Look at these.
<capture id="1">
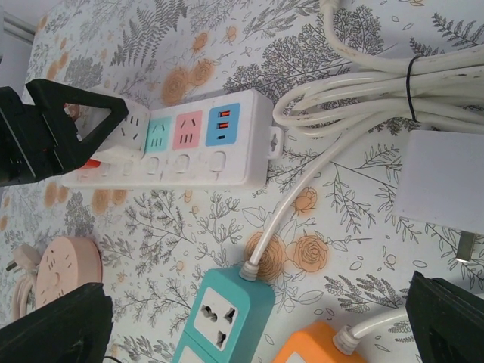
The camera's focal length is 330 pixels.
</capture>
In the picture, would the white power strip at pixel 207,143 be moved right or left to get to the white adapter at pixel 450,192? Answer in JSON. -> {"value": "right"}
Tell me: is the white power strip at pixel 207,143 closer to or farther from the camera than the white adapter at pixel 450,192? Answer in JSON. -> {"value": "farther"}
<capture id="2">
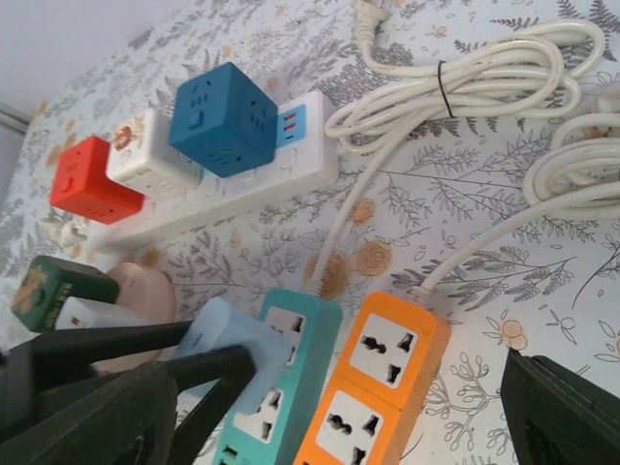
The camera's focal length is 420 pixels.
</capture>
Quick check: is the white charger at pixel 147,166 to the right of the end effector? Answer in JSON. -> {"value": false}
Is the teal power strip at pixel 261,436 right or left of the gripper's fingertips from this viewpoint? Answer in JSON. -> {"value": "left"}
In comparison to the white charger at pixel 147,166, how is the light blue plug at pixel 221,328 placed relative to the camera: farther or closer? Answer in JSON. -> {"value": "closer"}
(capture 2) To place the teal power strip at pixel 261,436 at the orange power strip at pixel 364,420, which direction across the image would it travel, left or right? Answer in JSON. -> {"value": "right"}
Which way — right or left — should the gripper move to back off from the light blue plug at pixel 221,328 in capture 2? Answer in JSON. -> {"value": "right"}
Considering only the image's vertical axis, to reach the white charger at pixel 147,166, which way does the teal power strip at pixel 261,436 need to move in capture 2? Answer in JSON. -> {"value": "up"}
